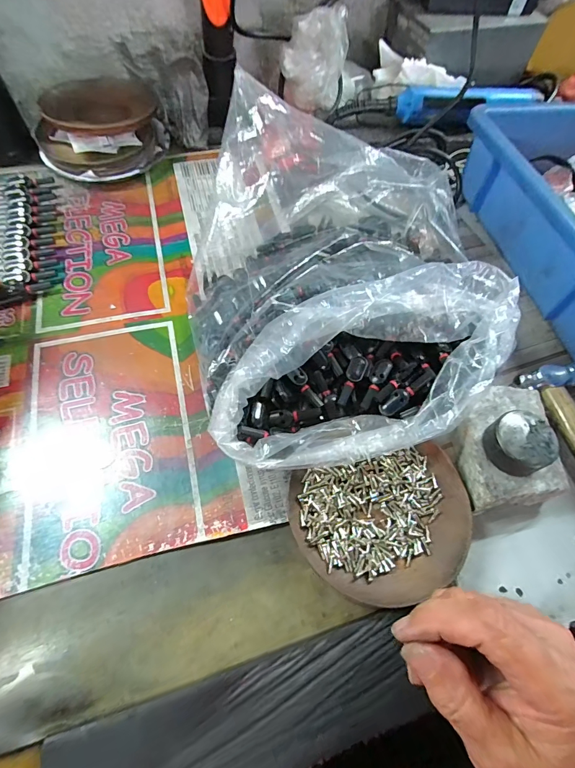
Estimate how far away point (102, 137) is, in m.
0.392
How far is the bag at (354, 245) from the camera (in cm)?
29.1
